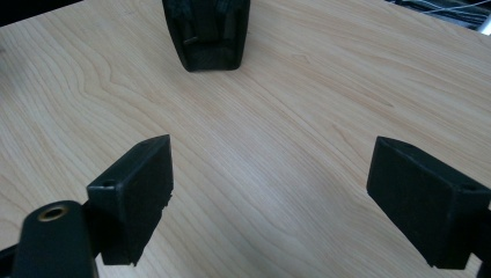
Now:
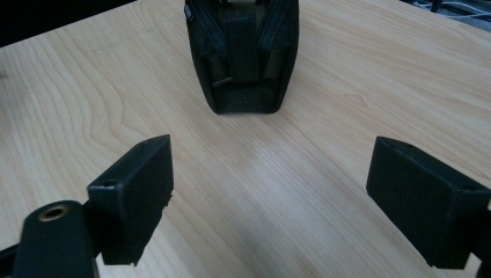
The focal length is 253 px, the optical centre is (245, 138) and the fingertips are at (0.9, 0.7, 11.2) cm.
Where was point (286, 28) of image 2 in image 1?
out of view
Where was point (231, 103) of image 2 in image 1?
[199, 62]
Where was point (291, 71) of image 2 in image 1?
[245, 32]
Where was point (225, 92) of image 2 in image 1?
[194, 51]
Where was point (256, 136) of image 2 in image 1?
[221, 86]
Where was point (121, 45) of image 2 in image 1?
[105, 24]
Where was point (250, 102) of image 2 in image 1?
[215, 61]
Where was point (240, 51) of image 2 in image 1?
[201, 12]
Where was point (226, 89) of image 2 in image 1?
[195, 48]
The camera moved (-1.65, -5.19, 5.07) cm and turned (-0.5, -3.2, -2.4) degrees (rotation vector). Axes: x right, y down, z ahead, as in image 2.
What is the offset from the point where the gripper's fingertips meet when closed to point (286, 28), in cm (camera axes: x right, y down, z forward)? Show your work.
Same point in image 1: out of view, so can't triangulate
Estimated depth ≈ 16.7 cm
Right of the camera = (x - centre x) · depth / focal length = (286 - 245) · 16.7 / 253 = 2.7 cm
Down from the camera = (y - centre y) · depth / focal length = (28 - 138) · 16.7 / 253 = -7.3 cm
From the fingertips = (right, down, depth) - fingertips = (2.7, -7.3, 16.7) - (0.9, 0.7, 11.2) = (1.8, -8.0, 5.5) cm
If I closed now, would that point be between the fingertips? no
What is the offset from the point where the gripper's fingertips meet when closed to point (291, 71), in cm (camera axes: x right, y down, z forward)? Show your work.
Same point in image 1: (245, 32)
Lens distortion: small
With the camera's turn undone = (245, 32) rotated by (0.5, 3.2, 2.4) degrees = (264, 30)
Disparity in y = 30 - 71 = -41 px
Pixels from centre = 30 - 138 = -108 px
Depth = (focal length · move down - pixels from centre · move ahead) / disparity = (253 · (-5.19) - (-108) · 5.07) / (-41) = (-1313.07 - (-547.56)) / (-41) = -765.51 / (-41) = 18.7 cm
Right of the camera = (x - centre x) · depth / focal length = (291 - 245) · 18.7 / 253 = 3.4 cm
Down from the camera = (y - centre y) · depth / focal length = (71 - 138) · 18.7 / 253 = -5.0 cm
From the fingertips = (right, down, depth) - fingertips = (3.4, -5.0, 18.7) - (0.9, 0.7, 11.2) = (2.5, -5.7, 7.5) cm
If I closed now, would that point be between the fingertips? no
